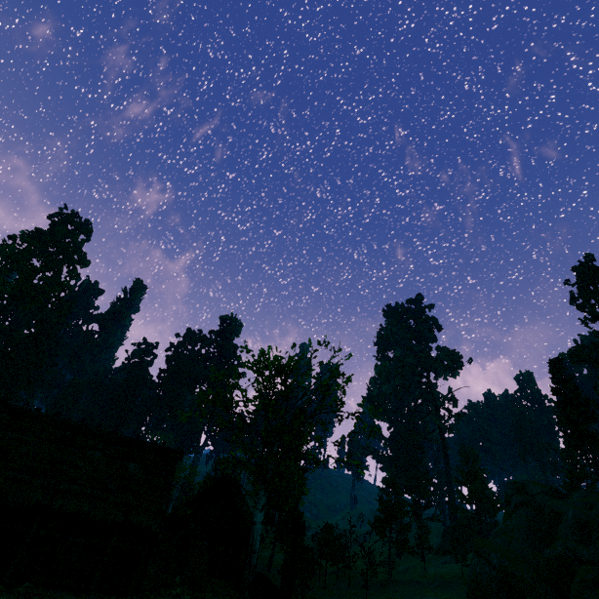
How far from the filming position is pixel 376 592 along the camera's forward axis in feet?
120

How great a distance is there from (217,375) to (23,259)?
224 ft

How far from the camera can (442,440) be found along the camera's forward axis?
232 feet

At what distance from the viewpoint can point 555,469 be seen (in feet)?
230

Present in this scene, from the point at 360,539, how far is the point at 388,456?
1903cm

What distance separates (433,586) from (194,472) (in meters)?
45.8

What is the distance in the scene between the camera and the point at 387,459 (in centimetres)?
7374

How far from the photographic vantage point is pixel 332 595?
32601 mm

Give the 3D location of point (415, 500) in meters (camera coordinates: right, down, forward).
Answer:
(22.89, 39.93, 61.80)

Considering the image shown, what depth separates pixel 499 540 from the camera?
33206mm

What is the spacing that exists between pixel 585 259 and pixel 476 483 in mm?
47591

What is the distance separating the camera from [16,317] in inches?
3036

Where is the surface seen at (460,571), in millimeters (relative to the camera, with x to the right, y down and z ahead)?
(21512, 36225, 41601)

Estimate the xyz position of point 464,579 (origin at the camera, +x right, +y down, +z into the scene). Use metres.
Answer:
(19.61, 33.17, 37.04)

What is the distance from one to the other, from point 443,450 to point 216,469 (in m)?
49.2

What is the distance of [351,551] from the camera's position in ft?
215

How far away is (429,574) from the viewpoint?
40.0m
